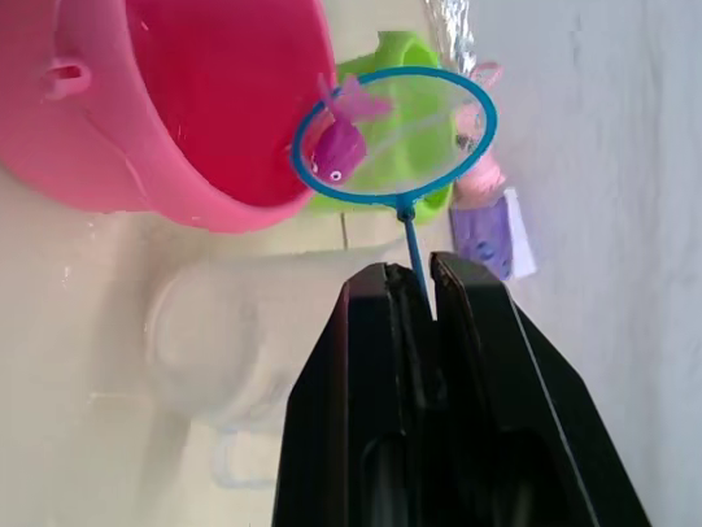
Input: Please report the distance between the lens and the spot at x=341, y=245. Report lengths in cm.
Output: about 41.2 centimeters
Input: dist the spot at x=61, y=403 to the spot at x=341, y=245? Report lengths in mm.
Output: about 239 millimeters
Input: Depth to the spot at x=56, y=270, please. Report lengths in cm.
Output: about 20.8 centimeters
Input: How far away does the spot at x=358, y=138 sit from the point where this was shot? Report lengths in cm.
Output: about 18.7 centimeters
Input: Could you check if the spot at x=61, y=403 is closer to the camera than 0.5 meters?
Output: yes
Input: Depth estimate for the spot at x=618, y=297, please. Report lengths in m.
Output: about 0.742 meters
